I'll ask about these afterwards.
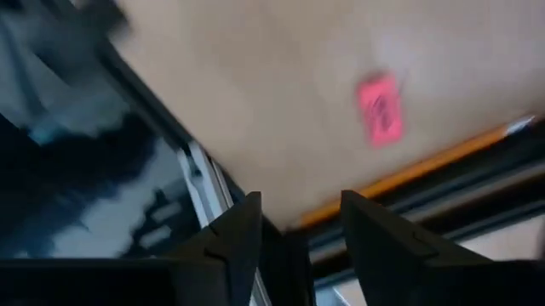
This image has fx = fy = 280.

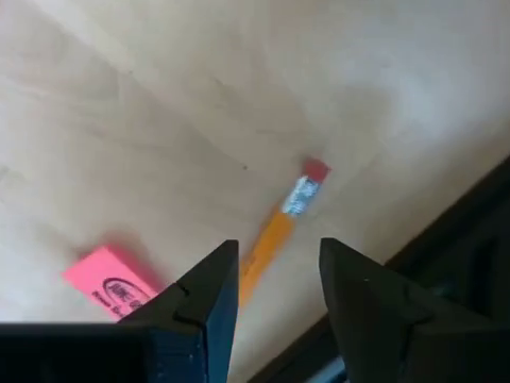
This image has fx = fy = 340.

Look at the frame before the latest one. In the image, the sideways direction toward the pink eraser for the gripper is right.
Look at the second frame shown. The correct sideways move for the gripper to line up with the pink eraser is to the left.
